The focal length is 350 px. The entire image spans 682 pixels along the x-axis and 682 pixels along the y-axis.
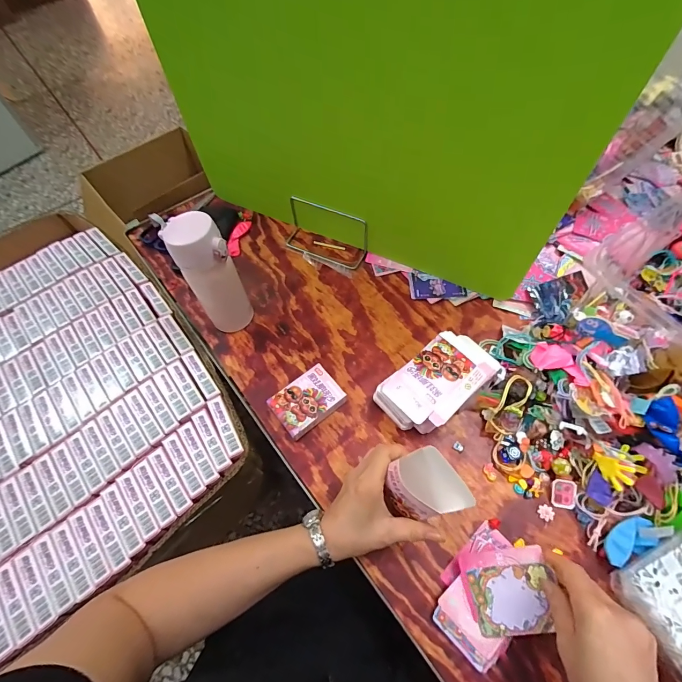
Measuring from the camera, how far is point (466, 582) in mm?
377

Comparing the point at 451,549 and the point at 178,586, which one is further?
the point at 451,549

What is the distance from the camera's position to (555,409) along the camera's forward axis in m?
0.450

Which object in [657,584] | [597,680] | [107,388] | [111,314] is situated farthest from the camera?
[111,314]

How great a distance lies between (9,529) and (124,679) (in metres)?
0.267

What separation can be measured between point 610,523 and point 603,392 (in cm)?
15.3

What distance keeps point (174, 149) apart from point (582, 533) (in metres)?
1.254

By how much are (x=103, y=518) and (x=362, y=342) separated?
1.348 ft

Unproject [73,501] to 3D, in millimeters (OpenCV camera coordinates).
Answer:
(-335, 202, 440)

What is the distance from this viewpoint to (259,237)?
2.218 ft

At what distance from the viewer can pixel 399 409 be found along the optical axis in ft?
1.457

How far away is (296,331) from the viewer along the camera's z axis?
0.569 metres

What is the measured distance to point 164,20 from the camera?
0.481m

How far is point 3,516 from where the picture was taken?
43.6cm

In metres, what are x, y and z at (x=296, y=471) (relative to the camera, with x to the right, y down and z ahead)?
(-0.059, 0.172, 0.463)

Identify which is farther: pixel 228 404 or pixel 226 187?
pixel 226 187

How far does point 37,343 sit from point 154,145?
0.684 m

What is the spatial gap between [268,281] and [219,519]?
0.382m

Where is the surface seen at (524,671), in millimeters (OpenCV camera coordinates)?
(187, 337, 353)

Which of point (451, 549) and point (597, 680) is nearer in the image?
point (597, 680)

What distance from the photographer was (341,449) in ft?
1.553

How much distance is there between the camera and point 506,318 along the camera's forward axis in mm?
568

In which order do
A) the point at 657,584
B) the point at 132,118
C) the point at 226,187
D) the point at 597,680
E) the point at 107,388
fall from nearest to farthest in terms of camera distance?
1. the point at 597,680
2. the point at 657,584
3. the point at 107,388
4. the point at 226,187
5. the point at 132,118
